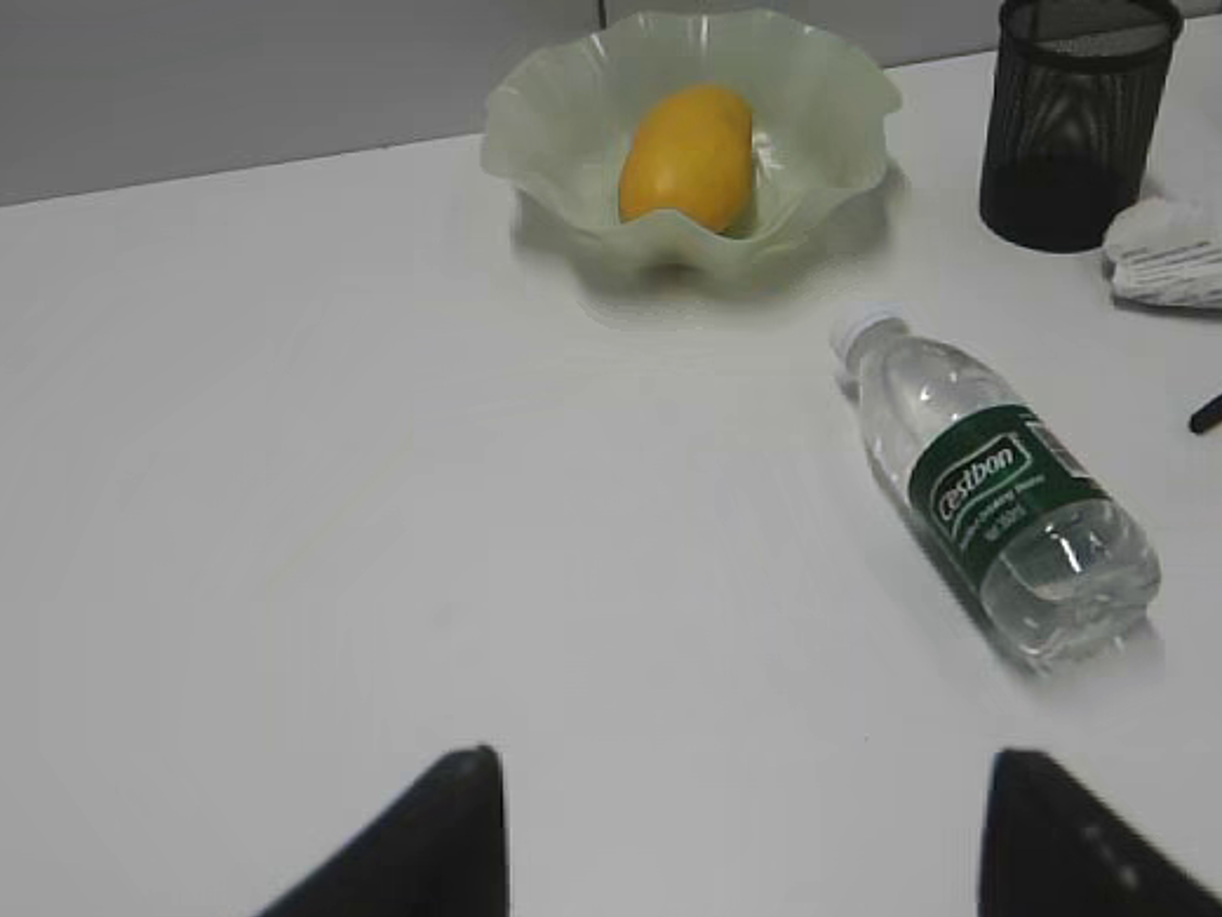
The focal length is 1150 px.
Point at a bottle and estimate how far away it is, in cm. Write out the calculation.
Location: (1056, 563)
Edges: (921, 519), (1047, 428)
Span in the image = √((1047 − 921)² + (519 − 428)²) = 155 px
Actual span ≈ 5.6 cm
Distance = focal length × actual span / span in the image = 1150 × 5.6 / 155 = 41.5 cm
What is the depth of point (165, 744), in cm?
41.6
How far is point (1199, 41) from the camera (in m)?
0.714
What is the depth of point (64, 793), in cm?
40.5
